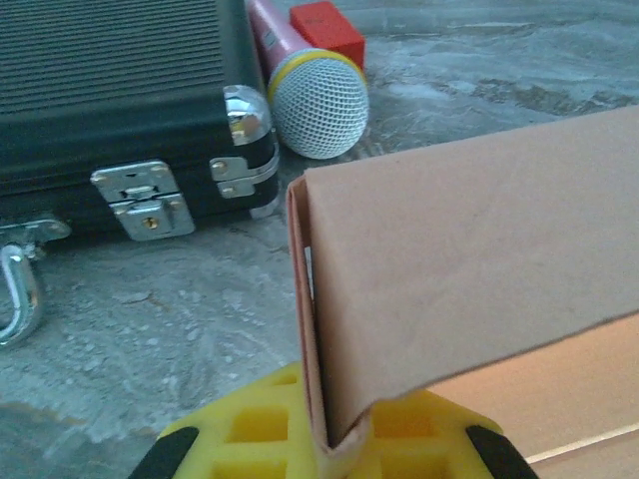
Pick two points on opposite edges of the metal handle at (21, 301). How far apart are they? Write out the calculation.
True size ≈ 3.6 cm
Edges: (21, 246), (21, 338)
Apparent size = 338 - 246 = 92 px
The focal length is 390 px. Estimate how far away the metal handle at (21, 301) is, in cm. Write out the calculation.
Depth = focal length * true size / apparent size = 390 * 3.6 / 92 = 15.3 cm
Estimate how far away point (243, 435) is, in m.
0.068
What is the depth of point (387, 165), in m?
0.063
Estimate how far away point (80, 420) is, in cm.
13.6
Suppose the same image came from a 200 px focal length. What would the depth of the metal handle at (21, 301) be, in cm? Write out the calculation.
Depth = focal length * true size / apparent size = 200 * 3.6 / 92 = 7.8 cm
